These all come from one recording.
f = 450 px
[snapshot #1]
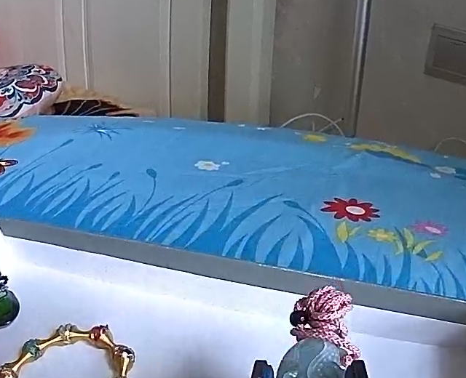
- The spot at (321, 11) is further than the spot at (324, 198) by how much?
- around 39.2 cm
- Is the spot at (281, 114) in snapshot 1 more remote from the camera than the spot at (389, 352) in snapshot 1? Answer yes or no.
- yes
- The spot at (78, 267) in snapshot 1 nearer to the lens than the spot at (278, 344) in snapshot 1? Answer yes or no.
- no
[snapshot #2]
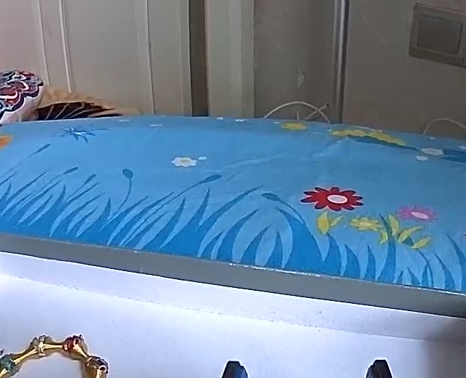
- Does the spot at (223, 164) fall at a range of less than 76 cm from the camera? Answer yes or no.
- yes
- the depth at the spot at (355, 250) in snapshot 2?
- around 25.9 cm
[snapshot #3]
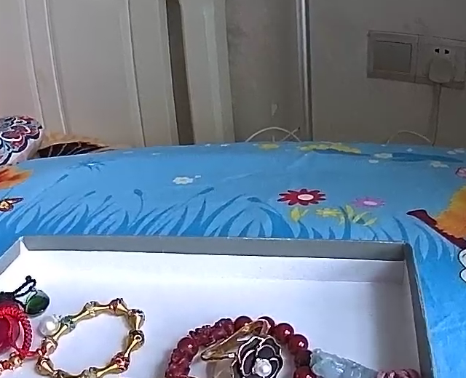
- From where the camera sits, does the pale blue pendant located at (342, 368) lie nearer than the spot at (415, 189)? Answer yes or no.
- yes
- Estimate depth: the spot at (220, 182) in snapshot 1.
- around 36.2 cm
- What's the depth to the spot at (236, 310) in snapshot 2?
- around 21.0 cm
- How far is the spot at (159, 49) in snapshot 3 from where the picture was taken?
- around 88.2 cm
